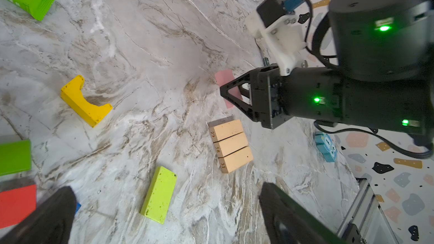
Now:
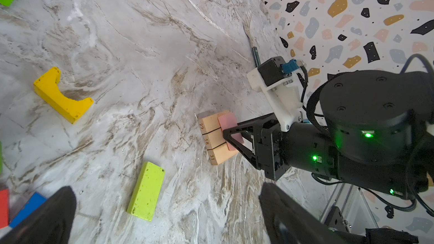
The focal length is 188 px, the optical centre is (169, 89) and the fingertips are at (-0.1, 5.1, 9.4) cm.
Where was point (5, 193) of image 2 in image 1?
[33, 188]
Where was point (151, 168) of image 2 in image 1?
[163, 172]
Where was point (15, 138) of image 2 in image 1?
[43, 138]
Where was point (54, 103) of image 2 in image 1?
[78, 108]
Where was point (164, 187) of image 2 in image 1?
[176, 192]
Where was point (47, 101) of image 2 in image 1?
[71, 106]
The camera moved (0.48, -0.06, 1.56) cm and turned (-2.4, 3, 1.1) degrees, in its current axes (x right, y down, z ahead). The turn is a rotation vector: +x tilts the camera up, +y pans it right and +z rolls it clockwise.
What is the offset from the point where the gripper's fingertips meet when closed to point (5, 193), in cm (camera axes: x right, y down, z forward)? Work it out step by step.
Match in image 1: (33, 188)
Lens distortion: small
Without the rotation = (33, 188) rotated by (2.4, -3, -1.1) degrees = (23, 185)
Disparity in x = 23 - 5 = 18 px
Pixels from centre = 23 - 169 = -146 px
Depth = (focal length * move right - pixels from centre * move ahead) / disparity = (188 * 0.48 - (-146) * 1.56) / 18 = (90.24 - (-227.76)) / 18 = 318 / 18 = 17.7 cm
Right of the camera ≈ -15.5 cm
Down from the camera ≈ 9.1 cm
From the fingertips = (right, down, depth) - fingertips = (-15.5, 9.1, 17.7) - (-0.1, 5.1, 9.4) = (-15.4, 4.0, 8.3) cm
Would the fingertips close on that exact spot? no
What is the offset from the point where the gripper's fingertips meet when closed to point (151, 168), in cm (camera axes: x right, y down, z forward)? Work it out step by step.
Match in image 1: (163, 172)
Lens distortion: small
Without the rotation = (163, 172) rotated by (2.4, -3, -1.1) degrees = (155, 163)
Disparity in y = 163 - 168 = -5 px, too small to triangulate
Depth by eye ≈ 25.3 cm
Right of the camera ≈ -2.4 cm
Down from the camera ≈ 9.9 cm
From the fingertips = (right, down, depth) - fingertips = (-2.4, 9.9, 25.3) - (-0.1, 5.1, 9.4) = (-2.3, 4.8, 15.9) cm
Would the fingertips close on that exact spot? no
